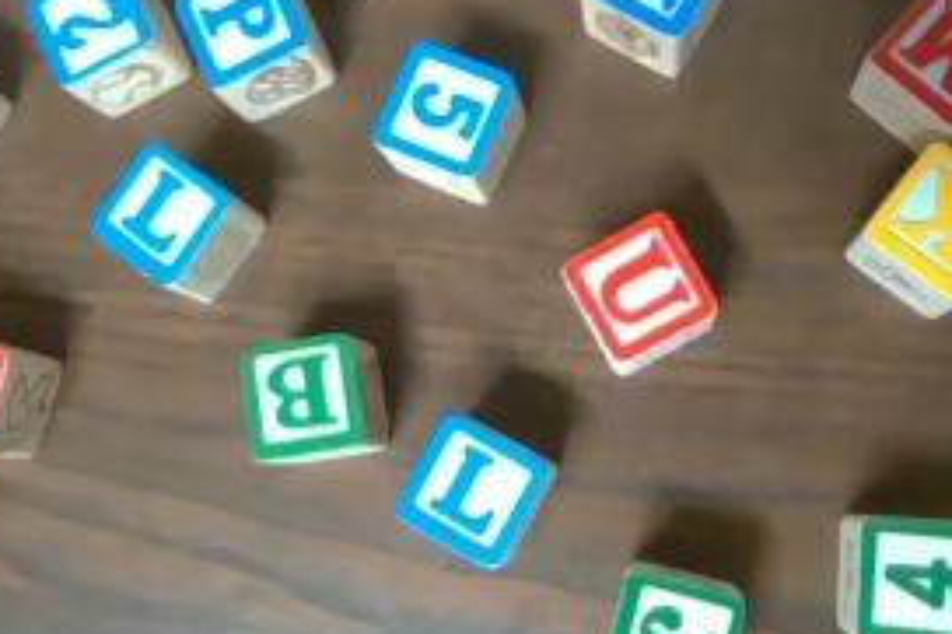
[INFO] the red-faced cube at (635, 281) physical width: 3.0 centimetres.
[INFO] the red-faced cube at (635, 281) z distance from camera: 28.8 centimetres.
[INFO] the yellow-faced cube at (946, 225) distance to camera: 27.9 centimetres.
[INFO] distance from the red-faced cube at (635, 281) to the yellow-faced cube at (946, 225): 7.7 centimetres.
